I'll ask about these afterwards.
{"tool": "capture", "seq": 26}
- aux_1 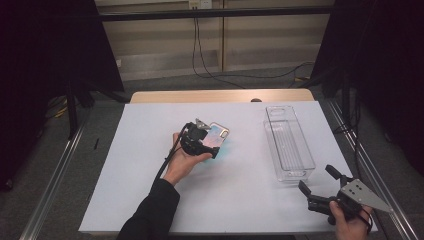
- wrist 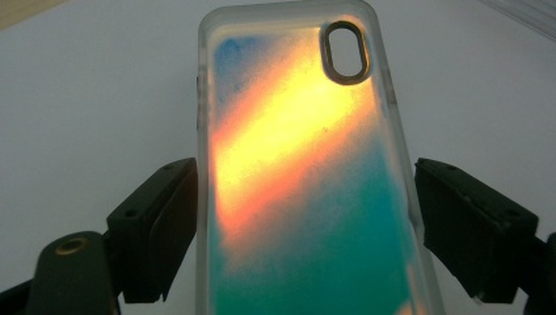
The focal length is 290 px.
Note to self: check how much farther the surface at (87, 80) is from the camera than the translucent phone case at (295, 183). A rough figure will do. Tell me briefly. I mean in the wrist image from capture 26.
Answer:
4 inches.
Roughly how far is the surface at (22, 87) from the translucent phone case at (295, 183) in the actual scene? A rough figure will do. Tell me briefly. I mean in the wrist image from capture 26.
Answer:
It comes to 8 inches.
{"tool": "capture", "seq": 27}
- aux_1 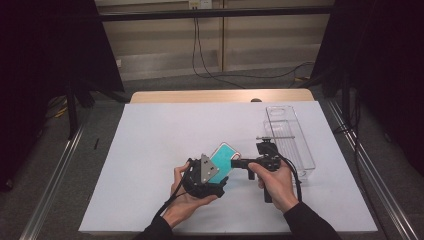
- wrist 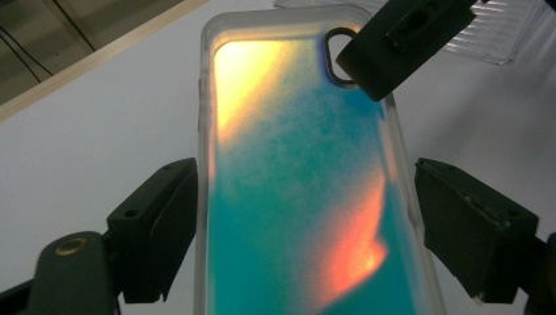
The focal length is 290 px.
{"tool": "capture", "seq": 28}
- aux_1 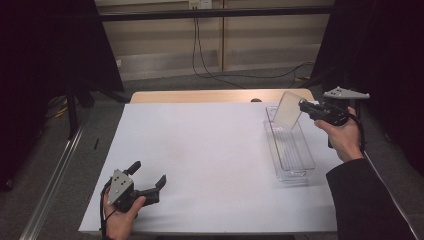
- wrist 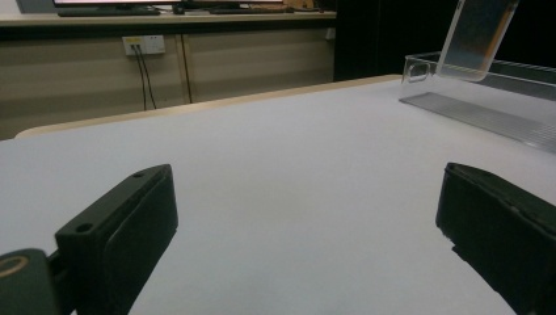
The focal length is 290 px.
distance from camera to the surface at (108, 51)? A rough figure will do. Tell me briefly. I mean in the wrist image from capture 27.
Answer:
Approximately 16 inches.
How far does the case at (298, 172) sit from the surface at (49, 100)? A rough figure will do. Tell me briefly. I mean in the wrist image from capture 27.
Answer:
About 14 inches.
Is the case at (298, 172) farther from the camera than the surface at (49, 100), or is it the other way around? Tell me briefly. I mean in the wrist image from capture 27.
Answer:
The farther one is the surface at (49, 100).
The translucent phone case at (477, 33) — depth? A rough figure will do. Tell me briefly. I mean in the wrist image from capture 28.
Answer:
Estimated at 16 inches.
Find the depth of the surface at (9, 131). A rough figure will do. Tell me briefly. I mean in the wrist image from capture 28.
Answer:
Depth: 46 inches.
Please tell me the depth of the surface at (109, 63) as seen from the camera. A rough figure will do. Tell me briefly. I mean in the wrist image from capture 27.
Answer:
The surface at (109, 63) sits about 13 inches away.
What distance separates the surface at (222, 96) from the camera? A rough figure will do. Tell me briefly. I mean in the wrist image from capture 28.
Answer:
Approximately 64 inches.
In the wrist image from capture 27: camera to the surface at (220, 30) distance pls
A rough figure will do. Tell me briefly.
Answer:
Approximately 4 inches.
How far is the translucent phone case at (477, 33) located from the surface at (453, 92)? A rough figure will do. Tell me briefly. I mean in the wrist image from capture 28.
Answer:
3 inches
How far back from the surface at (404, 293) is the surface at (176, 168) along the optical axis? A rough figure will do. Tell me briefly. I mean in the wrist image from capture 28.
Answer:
Depth difference is 5 inches.
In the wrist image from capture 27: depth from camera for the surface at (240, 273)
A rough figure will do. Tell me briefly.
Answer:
It's about 3 inches away.
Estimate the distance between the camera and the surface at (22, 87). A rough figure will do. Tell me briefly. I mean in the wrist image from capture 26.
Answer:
Looks like 7 inches.
